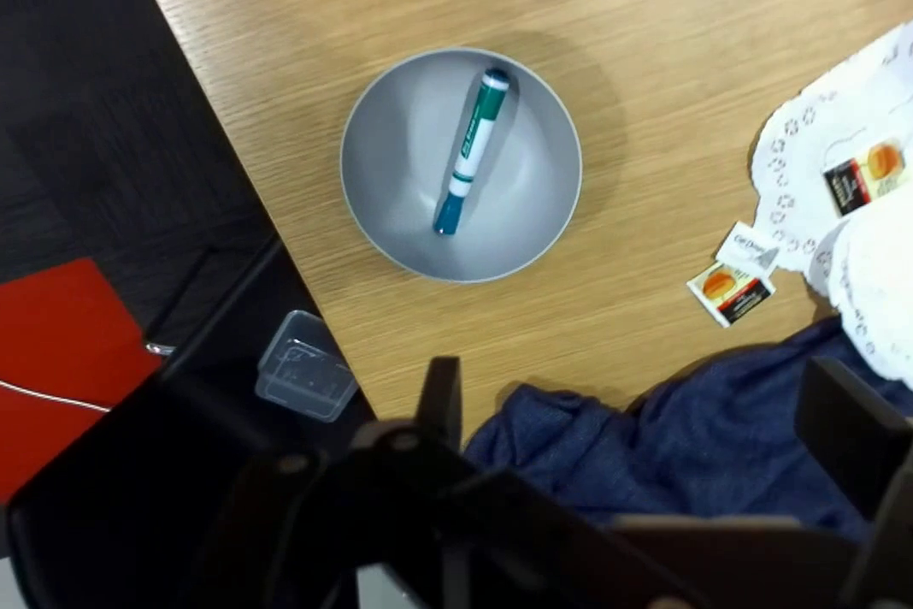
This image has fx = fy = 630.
Q: What's the depth to the grey bowl (centimeters)?
A: 47.7 cm.
Q: open gripper how much for the small white packet at (750, 249) (centimeters)?
A: 3.8 cm.
Q: I need the width of the grey bowl. Answer in centimeters.
A: 17.1 cm.
Q: Tell me the distance between the camera and the green marker. Answer in centimeters.
A: 44.9 cm.
Q: How much distance lies between the green marker at (495, 79) and the grey bowl at (412, 109), point to point (centimeters)?
A: 7.1 cm.
